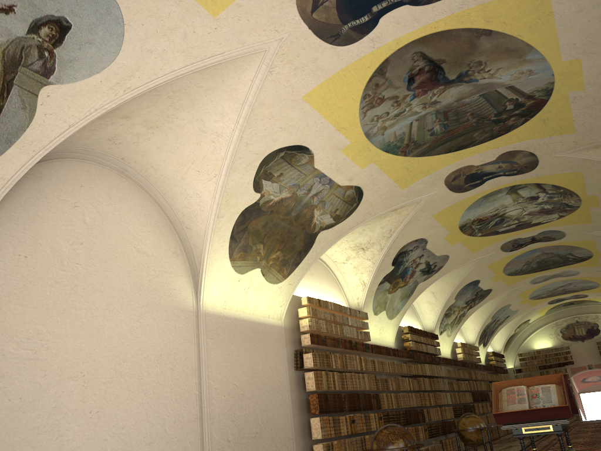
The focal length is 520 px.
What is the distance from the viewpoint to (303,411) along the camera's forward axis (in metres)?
13.2

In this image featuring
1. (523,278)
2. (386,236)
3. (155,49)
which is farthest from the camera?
(523,278)

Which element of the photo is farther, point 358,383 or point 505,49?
point 358,383

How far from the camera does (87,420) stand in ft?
26.0

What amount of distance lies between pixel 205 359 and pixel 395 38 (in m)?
6.97

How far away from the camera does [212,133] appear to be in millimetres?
9526

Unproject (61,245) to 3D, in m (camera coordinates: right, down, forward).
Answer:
(-3.84, 0.16, 8.36)

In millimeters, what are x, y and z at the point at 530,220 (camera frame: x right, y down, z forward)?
(8082, -542, 18304)

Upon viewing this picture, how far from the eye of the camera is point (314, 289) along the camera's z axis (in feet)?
51.1

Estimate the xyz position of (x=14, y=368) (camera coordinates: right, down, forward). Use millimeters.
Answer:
(-3943, 1830, 7186)

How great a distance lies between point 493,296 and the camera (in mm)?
27182

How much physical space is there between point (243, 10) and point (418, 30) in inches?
117

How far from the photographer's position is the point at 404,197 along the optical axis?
46.9ft

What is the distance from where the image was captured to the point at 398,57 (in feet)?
30.2

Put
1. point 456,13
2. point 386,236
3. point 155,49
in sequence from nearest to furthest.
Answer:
1. point 155,49
2. point 456,13
3. point 386,236

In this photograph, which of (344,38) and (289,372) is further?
(289,372)

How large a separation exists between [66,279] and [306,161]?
209 inches

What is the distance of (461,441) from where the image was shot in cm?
2057

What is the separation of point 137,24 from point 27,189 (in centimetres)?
313

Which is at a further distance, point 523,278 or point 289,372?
point 523,278

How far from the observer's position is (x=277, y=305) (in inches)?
518

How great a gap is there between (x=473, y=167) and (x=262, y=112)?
6803 millimetres

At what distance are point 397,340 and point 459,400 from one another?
557 cm
